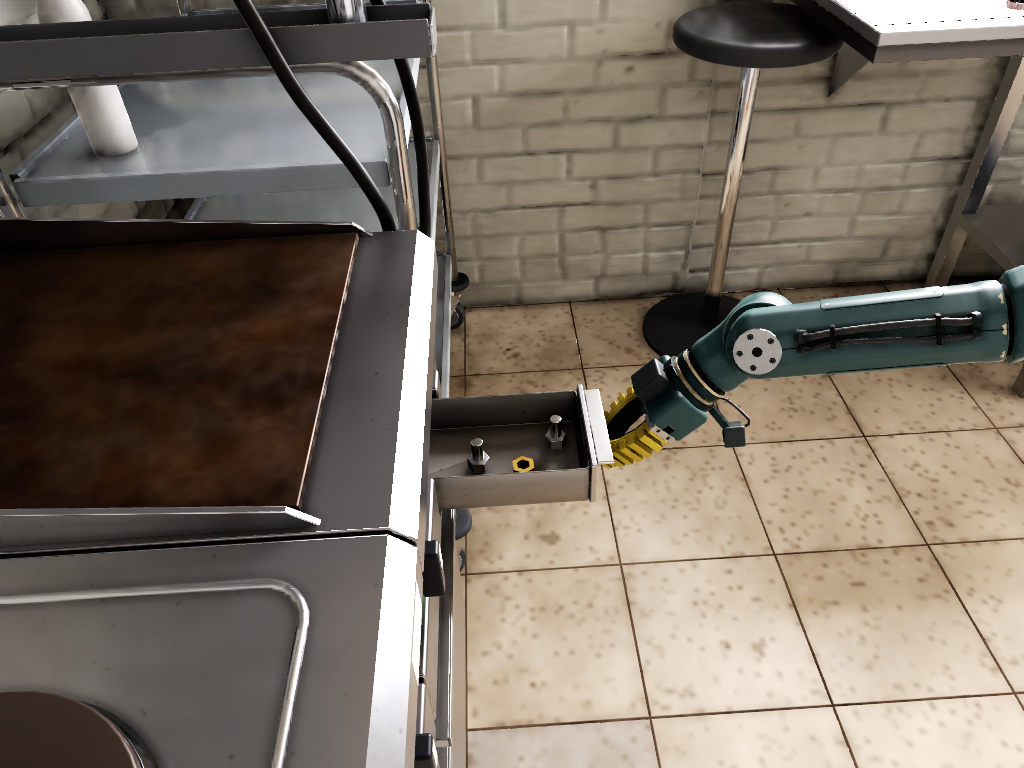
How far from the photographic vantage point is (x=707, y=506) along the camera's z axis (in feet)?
5.114

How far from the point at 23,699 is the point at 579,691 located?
3.348 feet

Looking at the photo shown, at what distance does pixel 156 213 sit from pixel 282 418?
4.834 feet

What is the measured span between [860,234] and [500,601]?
4.736 ft

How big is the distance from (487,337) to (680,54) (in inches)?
33.24

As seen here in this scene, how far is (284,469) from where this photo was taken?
51.7 centimetres

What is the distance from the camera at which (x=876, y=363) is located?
655mm

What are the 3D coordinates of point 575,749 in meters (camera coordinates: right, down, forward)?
(0.102, 0.586, 1.192)

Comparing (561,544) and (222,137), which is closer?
(222,137)

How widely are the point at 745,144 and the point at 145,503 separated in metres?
1.522

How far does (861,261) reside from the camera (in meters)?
2.125

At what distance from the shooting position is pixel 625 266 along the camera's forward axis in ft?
6.840

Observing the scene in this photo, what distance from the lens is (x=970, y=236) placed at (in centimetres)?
192.0

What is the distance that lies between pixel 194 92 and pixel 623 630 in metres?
1.155

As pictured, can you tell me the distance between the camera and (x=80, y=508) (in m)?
0.473

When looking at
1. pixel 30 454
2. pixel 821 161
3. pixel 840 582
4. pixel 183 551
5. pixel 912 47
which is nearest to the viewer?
pixel 183 551

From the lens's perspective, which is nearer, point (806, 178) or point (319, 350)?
point (319, 350)

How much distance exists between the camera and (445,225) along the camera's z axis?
1.854 metres

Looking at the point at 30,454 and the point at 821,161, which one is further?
the point at 821,161

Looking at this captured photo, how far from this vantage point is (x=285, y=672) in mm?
411

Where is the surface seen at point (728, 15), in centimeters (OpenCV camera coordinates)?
(45.2, -77.0, 155.2)

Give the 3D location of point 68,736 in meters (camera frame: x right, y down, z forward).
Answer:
(-0.220, 0.175, 0.368)

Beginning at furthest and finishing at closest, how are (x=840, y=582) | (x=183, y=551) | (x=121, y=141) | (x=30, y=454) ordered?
(x=840, y=582) > (x=121, y=141) > (x=30, y=454) > (x=183, y=551)
